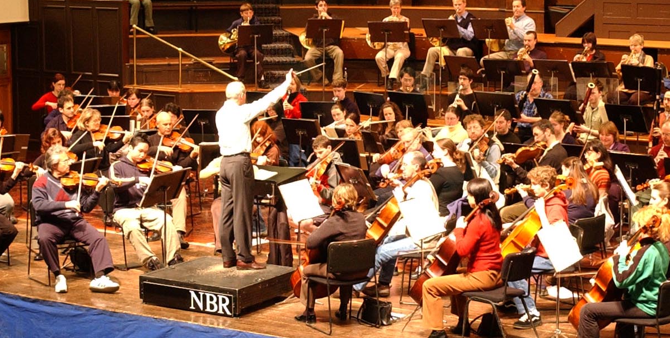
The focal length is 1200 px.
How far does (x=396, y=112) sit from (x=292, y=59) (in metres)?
4.89

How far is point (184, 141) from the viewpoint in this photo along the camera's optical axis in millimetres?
11007

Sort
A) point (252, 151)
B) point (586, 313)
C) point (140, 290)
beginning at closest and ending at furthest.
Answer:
point (586, 313)
point (140, 290)
point (252, 151)

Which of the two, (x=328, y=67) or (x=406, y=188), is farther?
(x=328, y=67)

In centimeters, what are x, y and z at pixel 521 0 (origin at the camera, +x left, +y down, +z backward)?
(-229, -206, -1459)

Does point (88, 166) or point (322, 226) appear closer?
point (322, 226)

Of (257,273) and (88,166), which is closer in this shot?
(257,273)

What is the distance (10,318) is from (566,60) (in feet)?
27.2

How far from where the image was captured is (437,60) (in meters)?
14.8

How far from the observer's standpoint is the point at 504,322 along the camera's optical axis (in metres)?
8.61

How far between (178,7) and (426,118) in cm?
654

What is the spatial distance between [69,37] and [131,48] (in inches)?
36.8

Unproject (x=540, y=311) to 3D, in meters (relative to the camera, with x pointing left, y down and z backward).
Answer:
(-1.53, 1.06, -8.90)

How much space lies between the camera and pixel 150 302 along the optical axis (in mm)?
8975

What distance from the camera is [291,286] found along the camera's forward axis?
30.5 feet

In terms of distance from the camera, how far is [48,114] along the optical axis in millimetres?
13745

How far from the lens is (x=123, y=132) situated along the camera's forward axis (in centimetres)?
1266

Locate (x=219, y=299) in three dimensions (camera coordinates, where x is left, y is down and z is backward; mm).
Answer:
(832, 943, -8673)

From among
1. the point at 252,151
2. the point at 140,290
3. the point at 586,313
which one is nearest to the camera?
the point at 586,313

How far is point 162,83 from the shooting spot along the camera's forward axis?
54.1ft

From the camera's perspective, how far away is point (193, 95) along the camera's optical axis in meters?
15.7

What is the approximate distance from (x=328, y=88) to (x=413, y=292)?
24.3 ft

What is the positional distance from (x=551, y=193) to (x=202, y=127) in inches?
226
